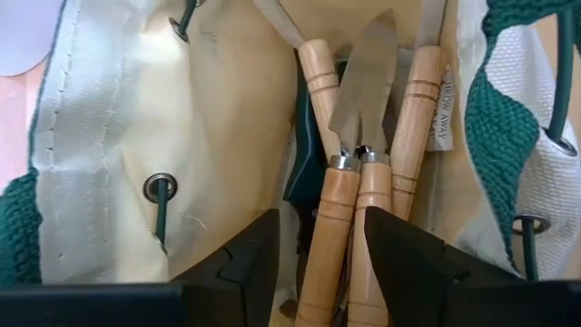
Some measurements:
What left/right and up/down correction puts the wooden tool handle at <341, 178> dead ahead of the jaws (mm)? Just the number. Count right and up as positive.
[+10, +9]
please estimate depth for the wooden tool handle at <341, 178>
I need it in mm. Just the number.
121
